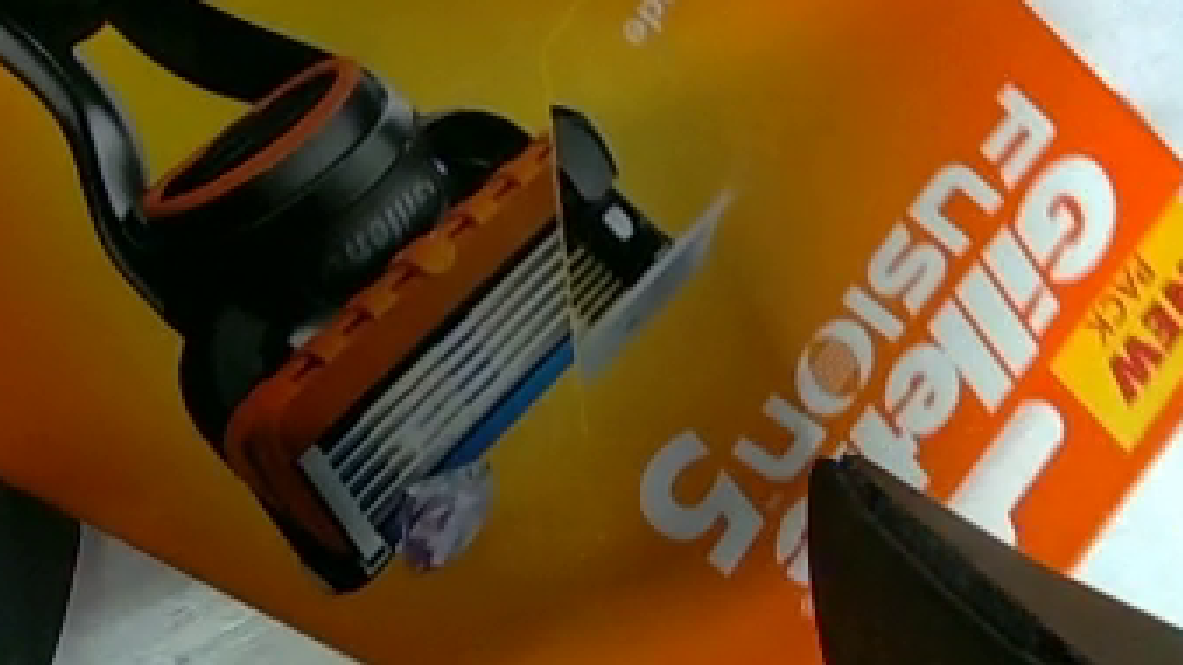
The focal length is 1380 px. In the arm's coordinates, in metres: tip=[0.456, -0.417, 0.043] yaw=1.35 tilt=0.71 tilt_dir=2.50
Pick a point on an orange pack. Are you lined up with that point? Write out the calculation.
Orange pack: pixel (327, 82)
Where the gripper would land, going straight down: (446, 475)
Offset right in the image ≈ -0.015 m
Offset up in the image ≈ 0.044 m
Image right, in the arm's axes = (cos(yaw), sin(yaw)) = (cos(1.35), sin(1.35)) = (0.219, 0.976)
Image up, in the arm's axes = (-sin(yaw), cos(yaw)) = (-0.976, 0.219)
Move = offset right × image right + offset up × image up = -0.015 × (0.219, 0.976) + 0.044 × (-0.976, 0.219) = (-0.046, -0.005) m
Goal = tip + move = (0.456, -0.417) + (-0.046, -0.005) = (0.410, -0.422) m
Length of the move = √((-0.046)² + (-0.005)²) = 0.046 m
Lined up (within 0.02 m)? 0.046 ≥ 0.02, so no
